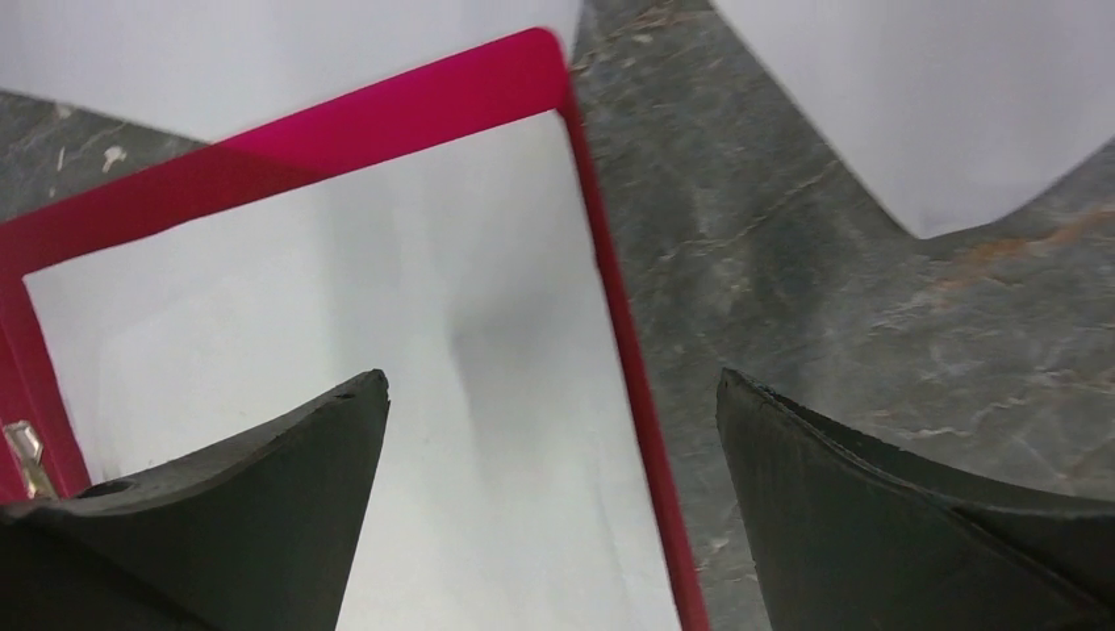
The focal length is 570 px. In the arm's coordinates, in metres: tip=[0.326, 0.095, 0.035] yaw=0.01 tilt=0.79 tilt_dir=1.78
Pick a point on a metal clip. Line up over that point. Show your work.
Metal clip: pixel (25, 443)
Where the gripper would land: (567, 363)
Error right in the image ≈ -0.217 m
Error up in the image ≈ -0.040 m
Image right, in the arm's axes = (cos(yaw), sin(yaw)) = (cos(0.01), sin(0.01)) = (1.000, 0.010)
Image up, in the arm's axes = (-sin(yaw), cos(yaw)) = (-0.010, 1.000)
Move = error right · image right + error up · image up = -0.217 · (1.000, 0.010) + (-0.040) · (-0.010, 1.000) = (-0.217, -0.042) m
New position = tip + move = (0.326, 0.095) + (-0.217, -0.042) = (0.109, 0.053) m
Length of the move = √((-0.217)² + (-0.042)²) = 0.221 m
Lined up already (within 0.02 m)? 0.221 ≥ 0.02, so no
